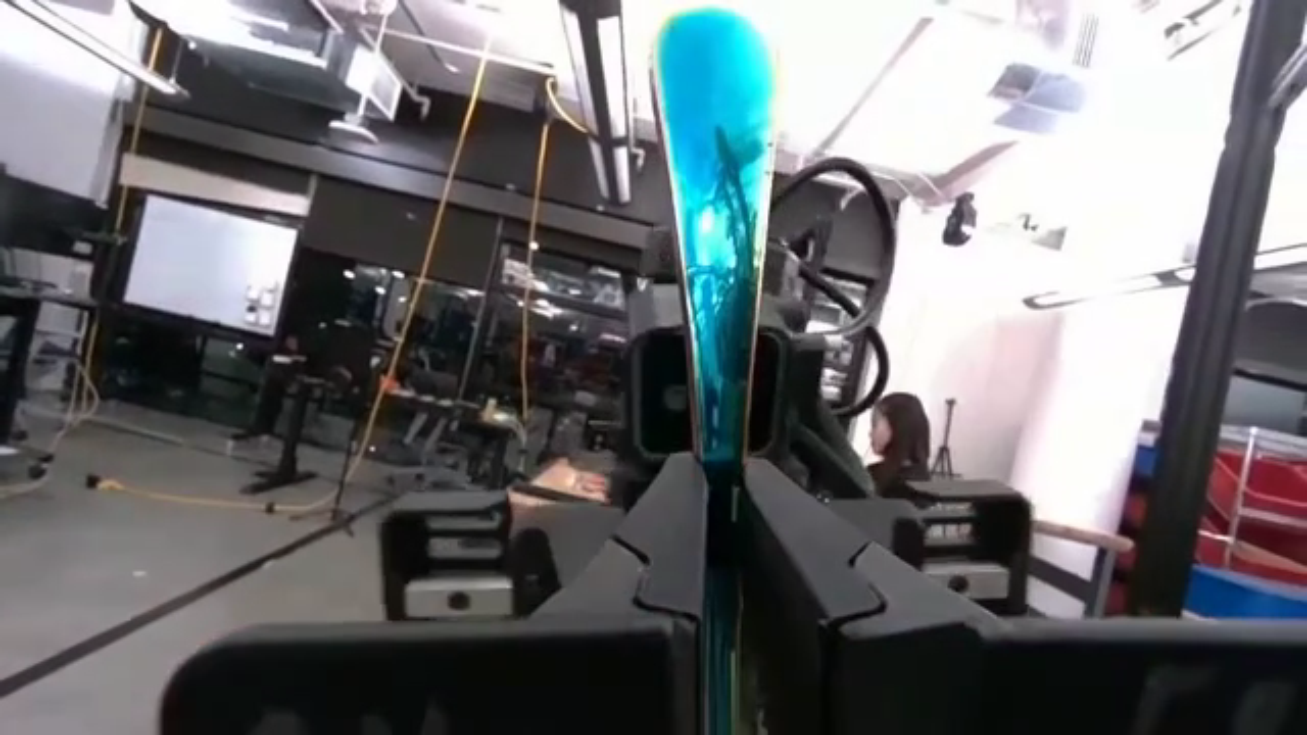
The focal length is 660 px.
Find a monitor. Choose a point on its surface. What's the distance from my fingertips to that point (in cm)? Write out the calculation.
Where the fingertips would meet: at (721, 489), depth ~ 11.0 cm
Monitor: at (211, 262), depth ~ 479.8 cm
Forward = object depth - fingertip depth = 479.8 - 11.0 = 468.8 cm
Right of the fingertips ~ -329.6 cm
Down from the fingertips ~ -83.6 cm
Total distance = sqrt(forward**2 + right**2 + down**2) = sqrt(468.8**2 + (-329.6)**2 + (-83.6)**2) = 579.1 cm
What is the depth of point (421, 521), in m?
0.182
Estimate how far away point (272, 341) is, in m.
4.773
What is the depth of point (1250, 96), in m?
0.576
